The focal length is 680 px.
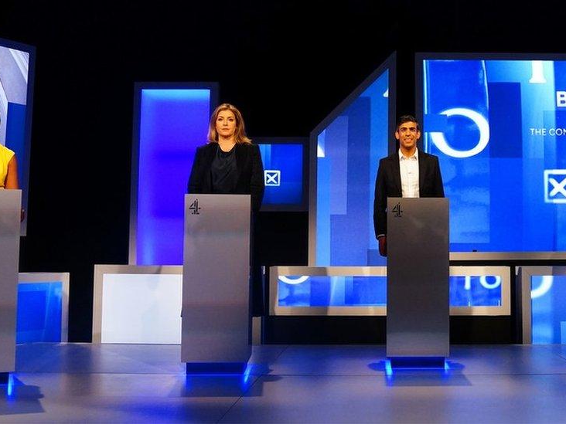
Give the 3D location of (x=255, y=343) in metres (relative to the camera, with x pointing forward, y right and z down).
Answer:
(4.81, -0.19, 0.93)

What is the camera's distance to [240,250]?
11.1 ft

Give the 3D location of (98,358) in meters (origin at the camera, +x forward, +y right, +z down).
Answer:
(4.09, -1.10, 0.88)

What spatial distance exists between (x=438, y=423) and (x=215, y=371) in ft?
4.54

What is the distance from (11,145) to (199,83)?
154 centimetres

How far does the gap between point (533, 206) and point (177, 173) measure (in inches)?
110

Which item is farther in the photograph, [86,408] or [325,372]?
[325,372]

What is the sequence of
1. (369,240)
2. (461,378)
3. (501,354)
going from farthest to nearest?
(369,240) → (501,354) → (461,378)

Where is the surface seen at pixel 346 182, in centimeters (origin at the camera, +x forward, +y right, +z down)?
(538, 50, -23)

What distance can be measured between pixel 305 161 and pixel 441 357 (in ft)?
7.67

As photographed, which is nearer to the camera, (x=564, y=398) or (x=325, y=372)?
(x=564, y=398)

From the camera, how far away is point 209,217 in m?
3.38

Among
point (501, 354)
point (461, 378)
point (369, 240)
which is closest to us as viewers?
point (461, 378)

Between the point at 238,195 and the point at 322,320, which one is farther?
the point at 322,320

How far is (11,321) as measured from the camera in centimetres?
321

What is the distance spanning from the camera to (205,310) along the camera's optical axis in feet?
11.1

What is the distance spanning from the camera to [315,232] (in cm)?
544

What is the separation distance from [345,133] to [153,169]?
1.56 m

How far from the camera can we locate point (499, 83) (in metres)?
5.24

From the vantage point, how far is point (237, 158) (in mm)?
3660

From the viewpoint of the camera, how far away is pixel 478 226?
16.9 feet

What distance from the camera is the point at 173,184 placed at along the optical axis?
5430 mm

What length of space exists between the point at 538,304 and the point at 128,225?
10.6 ft
